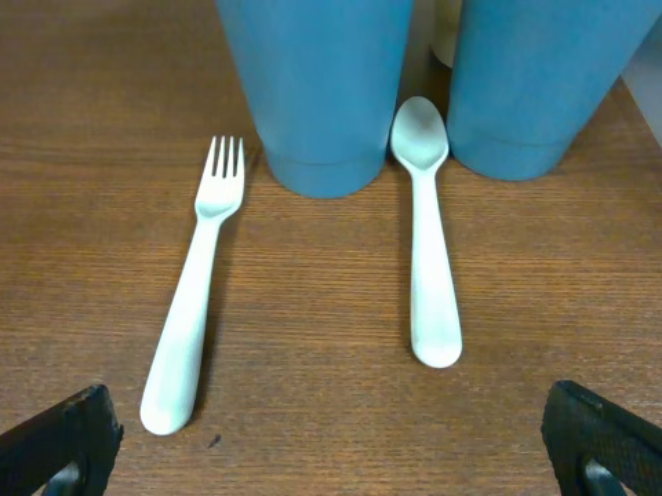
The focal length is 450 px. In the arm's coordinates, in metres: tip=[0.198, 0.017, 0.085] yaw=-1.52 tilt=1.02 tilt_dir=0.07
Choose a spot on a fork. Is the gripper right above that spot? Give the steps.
Fork: at (173, 380)
Going straight down, the gripper lands at: (341, 464)
Gap right in the image ≈ -0.071 m
Gap up in the image ≈ 0.032 m
Image right, in the arm's axes = (cos(yaw), sin(yaw)) = (cos(-1.52), sin(-1.52)) = (0.051, -0.999)
Image up, in the arm's axes = (-sin(yaw), cos(yaw)) = (0.999, 0.051)
Move = gap right × image right + gap up × image up = -0.071 × (0.051, -0.999) + 0.032 × (0.999, 0.051) = (0.028, 0.073) m
Goal = tip + move = (0.198, 0.017) + (0.028, 0.073) = (0.226, 0.090) m
Length of the move = √(0.028² + 0.073²) = 0.078 m
Lined up (within 0.02 m)? 0.078 ≥ 0.02, so no
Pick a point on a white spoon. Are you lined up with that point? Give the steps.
White spoon: at (421, 149)
Going straight down, the gripper lands at: (341, 464)
Gap right in the image ≈ 0.046 m
Gap up in the image ≈ 0.162 m
Image right, in the arm's axes = (cos(yaw), sin(yaw)) = (cos(-1.52), sin(-1.52)) = (0.051, -0.999)
Image up, in the arm's axes = (-sin(yaw), cos(yaw)) = (0.999, 0.051)
Move = gap right × image right + gap up × image up = 0.046 × (0.051, -0.999) + 0.162 × (0.999, 0.051) = (0.164, -0.038) m
Goal = tip + move = (0.198, 0.017) + (0.164, -0.038) = (0.362, -0.021) m
Length of the move = √(0.164² + (-0.038)²) = 0.168 m
Lined up (within 0.02 m)? 0.168 ≥ 0.02, so no
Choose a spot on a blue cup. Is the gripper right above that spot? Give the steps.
Blue cup: at (316, 48)
Going straight down, the gripper lands at: (341, 464)
Gap right in the image ≈ -0.006 m
Gap up in the image ≈ 0.131 m
Image right, in the arm's axes = (cos(yaw), sin(yaw)) = (cos(-1.52), sin(-1.52)) = (0.051, -0.999)
Image up, in the arm's axes = (-sin(yaw), cos(yaw)) = (0.999, 0.051)
Move = gap right × image right + gap up × image up = -0.006 × (0.051, -0.999) + 0.131 × (0.999, 0.051) = (0.131, 0.013) m
Goal = tip + move = (0.198, 0.017) + (0.131, 0.013) = (0.329, 0.030) m
Length of the move = √(0.131² + 0.013²) = 0.132 m
Lined up (within 0.02 m)? 0.132 ≥ 0.02, so no
